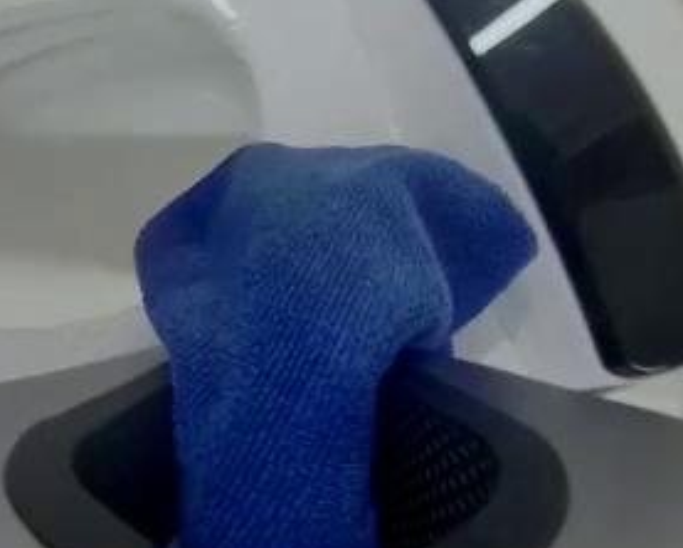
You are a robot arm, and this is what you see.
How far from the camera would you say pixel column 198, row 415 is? 8.7 cm
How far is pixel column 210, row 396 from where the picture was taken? 8.6 cm
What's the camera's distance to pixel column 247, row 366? 8.5 cm
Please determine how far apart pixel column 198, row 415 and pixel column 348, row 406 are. 3.5 cm
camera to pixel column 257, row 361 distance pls 8.5 cm
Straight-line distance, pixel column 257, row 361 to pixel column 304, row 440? 2.2 cm
